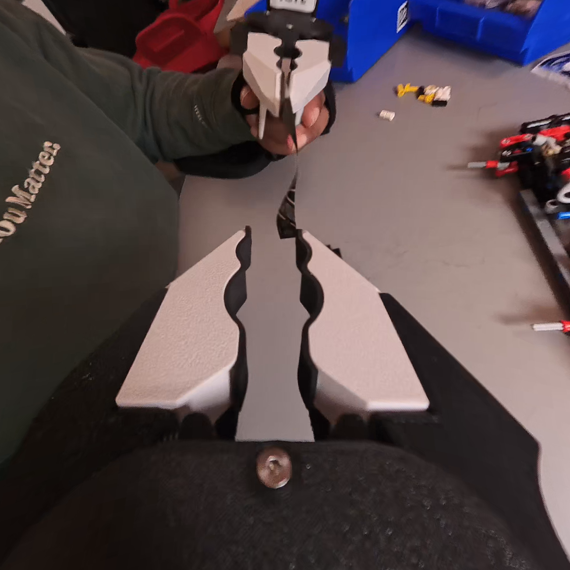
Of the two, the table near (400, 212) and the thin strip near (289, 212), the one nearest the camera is the thin strip.
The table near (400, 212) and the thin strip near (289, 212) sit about 18.3 cm from each other.
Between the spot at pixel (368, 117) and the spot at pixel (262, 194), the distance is 17.5 cm.
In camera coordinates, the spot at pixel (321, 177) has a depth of 34.9 cm.
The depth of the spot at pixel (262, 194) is 36.7 cm.
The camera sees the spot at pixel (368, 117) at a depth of 37.7 cm.
